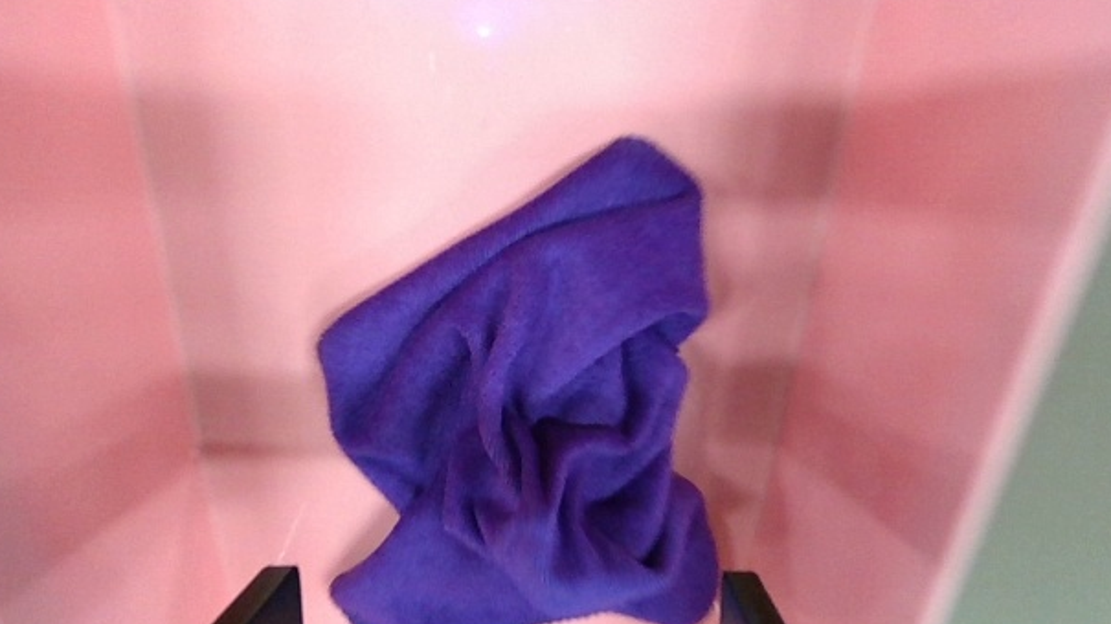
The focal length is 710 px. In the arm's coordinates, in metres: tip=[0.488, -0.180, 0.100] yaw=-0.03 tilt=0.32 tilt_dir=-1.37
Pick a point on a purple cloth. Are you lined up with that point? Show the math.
Purple cloth: pixel (507, 380)
Spot straight below the gripper: (513, 425)
Gap right in the picture ≈ -0.001 m
Gap up in the picture ≈ 0.015 m
Picture right, in the arm's axes = (cos(yaw), sin(yaw)) = (cos(-0.03), sin(-0.03)) = (1.000, -0.030)
Picture up, in the arm's axes = (-sin(yaw), cos(yaw)) = (0.030, 1.000)
Move = gap right · picture right + gap up · picture up = -0.001 · (1.000, -0.030) + 0.015 · (0.030, 1.000) = (-0.001, 0.015) m
Goal = tip + move = (0.488, -0.180) + (-0.001, 0.015) = (0.487, -0.165) m
Length of the move = √((-0.001)² + 0.015²) = 0.015 m
Lined up (within 0.02 m)? 0.015 < 0.02, so yes
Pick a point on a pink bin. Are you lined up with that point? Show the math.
Pink bin: pixel (254, 94)
Spot straight below the gripper: (513, 425)
Gap right in the picture ≈ -0.071 m
Gap up in the picture ≈ 0.100 m
Picture right, in the arm's axes = (cos(yaw), sin(yaw)) = (cos(-0.03), sin(-0.03)) = (1.000, -0.030)
Picture up, in the arm's axes = (-sin(yaw), cos(yaw)) = (0.030, 1.000)
Move = gap right · picture right + gap up · picture up = -0.071 · (1.000, -0.030) + 0.100 · (0.030, 1.000) = (-0.068, 0.102) m
Goal = tip + move = (0.488, -0.180) + (-0.068, 0.102) = (0.420, -0.078) m
Length of the move = √((-0.068)² + 0.102²) = 0.123 m
Lined up (within 0.02 m)? 0.123 ≥ 0.02, so no
